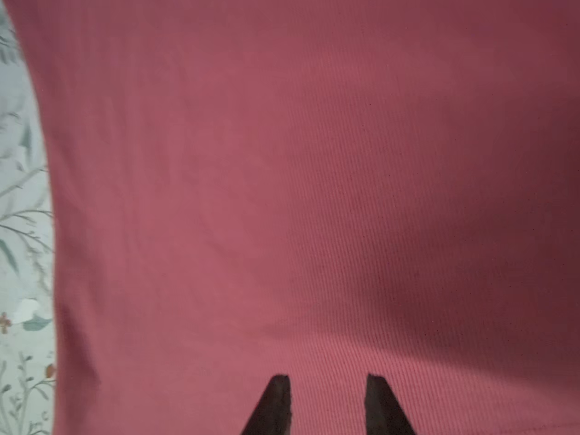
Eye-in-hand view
distance from camera to the spot at pixel (319, 211)?
Answer:
142 millimeters
What is the range offset of the spot at pixel (36, 40) behind the spot at pixel (443, 355)?
Answer:
105 millimeters
how about the spot at pixel (504, 245), is it farther than 210 millimeters from the camera
Write 1 for yes and 0 for no.
Answer:
0
Is the camera more than 200 millimeters away from the spot at pixel (416, 125)? Write 1 for yes and 0 for no.
Answer:
0
Give me the depth of the spot at pixel (518, 293).
Answer:
109 millimeters
How far does the camera sit from the spot at pixel (548, 300)?
Answer:
105 millimeters
Please determine how far apart the spot at pixel (548, 300) and the spot at pixel (36, 40) are.
Answer:
320 millimeters
